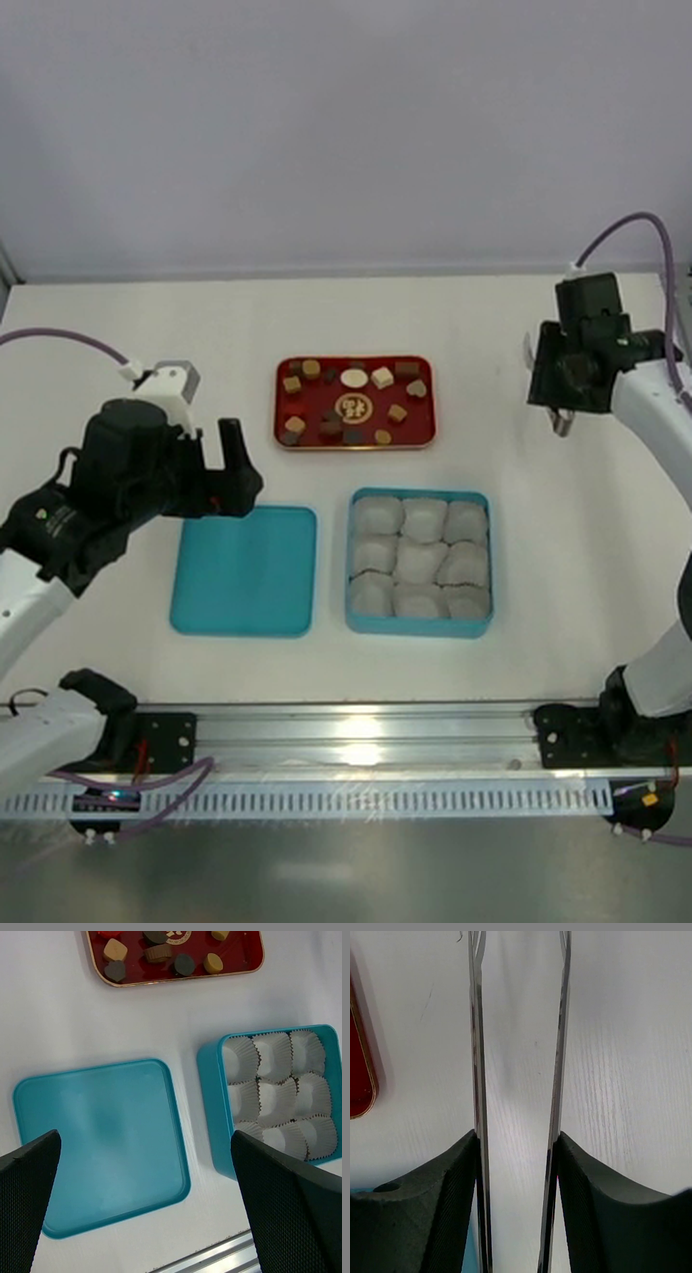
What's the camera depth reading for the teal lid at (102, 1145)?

roughly 331 mm

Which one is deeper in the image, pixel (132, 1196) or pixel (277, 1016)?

pixel (277, 1016)

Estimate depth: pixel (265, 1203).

roughly 110 mm

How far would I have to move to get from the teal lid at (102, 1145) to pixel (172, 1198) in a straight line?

roughly 115 mm

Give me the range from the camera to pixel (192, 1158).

roughly 373 mm

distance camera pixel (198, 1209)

roughly 375 mm

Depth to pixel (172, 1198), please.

roughly 361 mm

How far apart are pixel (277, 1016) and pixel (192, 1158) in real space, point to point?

roughly 245 mm

